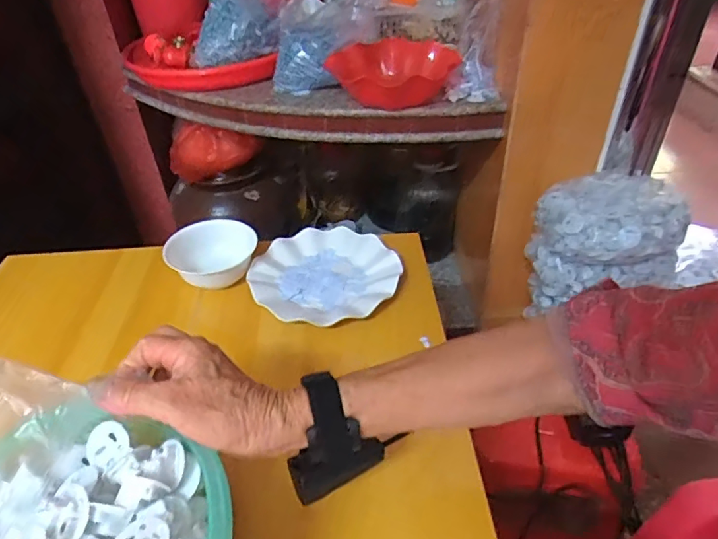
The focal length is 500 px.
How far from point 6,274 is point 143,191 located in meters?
0.703

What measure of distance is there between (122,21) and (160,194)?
42.6cm

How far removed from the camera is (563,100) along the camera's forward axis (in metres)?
0.966

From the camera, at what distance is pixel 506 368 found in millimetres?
340

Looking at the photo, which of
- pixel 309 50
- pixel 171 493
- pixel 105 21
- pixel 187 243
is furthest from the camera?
pixel 105 21

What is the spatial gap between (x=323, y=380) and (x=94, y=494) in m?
0.163

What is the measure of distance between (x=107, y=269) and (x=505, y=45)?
32.78 inches

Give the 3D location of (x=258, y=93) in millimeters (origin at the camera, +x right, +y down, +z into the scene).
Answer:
(-191, -334, 959)

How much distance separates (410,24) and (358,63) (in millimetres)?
137

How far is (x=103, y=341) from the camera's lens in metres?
0.784

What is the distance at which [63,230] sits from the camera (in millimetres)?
1416

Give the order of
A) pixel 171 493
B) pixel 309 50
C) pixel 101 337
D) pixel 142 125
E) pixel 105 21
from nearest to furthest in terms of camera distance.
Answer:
pixel 171 493, pixel 101 337, pixel 309 50, pixel 105 21, pixel 142 125

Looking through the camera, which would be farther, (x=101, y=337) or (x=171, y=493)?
(x=101, y=337)

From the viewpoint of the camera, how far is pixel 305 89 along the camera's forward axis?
0.938 meters

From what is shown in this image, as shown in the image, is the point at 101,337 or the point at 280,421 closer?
the point at 280,421

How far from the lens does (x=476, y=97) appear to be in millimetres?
879

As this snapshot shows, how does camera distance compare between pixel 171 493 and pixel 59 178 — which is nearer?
pixel 171 493

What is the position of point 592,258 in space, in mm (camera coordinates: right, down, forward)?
(371, -17, 803)

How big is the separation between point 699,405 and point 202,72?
932 mm

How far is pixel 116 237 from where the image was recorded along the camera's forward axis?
4.821ft

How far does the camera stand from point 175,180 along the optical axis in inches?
52.73

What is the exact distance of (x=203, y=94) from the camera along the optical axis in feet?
3.162

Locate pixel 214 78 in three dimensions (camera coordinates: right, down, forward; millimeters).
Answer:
(-276, -364, 961)
